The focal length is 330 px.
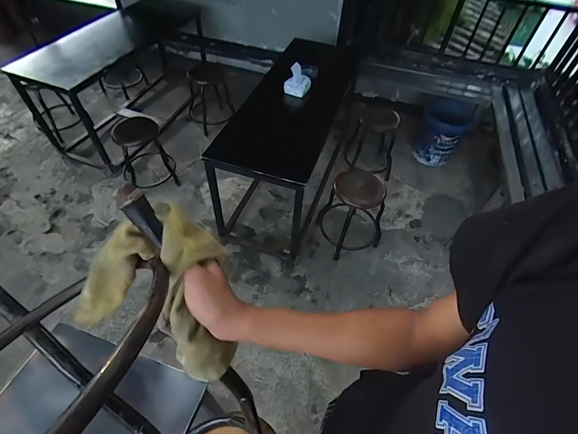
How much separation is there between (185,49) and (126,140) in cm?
119.8

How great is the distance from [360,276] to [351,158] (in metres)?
0.884

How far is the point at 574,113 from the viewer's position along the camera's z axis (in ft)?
6.191

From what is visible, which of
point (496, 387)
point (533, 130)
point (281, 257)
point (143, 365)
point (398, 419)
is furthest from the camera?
point (533, 130)

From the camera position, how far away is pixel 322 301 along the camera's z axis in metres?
1.637

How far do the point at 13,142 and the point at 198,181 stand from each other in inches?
50.89

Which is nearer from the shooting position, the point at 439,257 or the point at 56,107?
the point at 439,257

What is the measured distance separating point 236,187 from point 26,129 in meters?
1.571

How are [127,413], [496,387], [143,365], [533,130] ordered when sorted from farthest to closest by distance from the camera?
[533,130], [143,365], [127,413], [496,387]

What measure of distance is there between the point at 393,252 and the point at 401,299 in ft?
0.943

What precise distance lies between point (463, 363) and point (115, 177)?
2.190 meters

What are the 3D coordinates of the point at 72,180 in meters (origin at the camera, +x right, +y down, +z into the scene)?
(-1.327, -0.222, 2.007)

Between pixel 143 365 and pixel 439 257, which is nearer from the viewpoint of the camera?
pixel 143 365

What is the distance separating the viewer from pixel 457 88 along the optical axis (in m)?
2.258

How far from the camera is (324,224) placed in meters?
1.869

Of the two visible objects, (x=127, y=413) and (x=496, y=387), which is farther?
(x=127, y=413)

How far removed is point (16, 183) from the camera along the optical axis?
77.15 inches

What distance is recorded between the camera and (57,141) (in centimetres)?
206.6

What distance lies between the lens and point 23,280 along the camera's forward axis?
1.627 m

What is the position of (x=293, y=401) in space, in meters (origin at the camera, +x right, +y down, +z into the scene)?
(0.020, 0.762, 1.352)

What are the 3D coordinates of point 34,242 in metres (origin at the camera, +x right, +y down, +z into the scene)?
(-1.337, 0.133, 1.720)

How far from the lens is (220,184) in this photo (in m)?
2.034

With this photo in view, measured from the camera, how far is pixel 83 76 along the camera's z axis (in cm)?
157.8
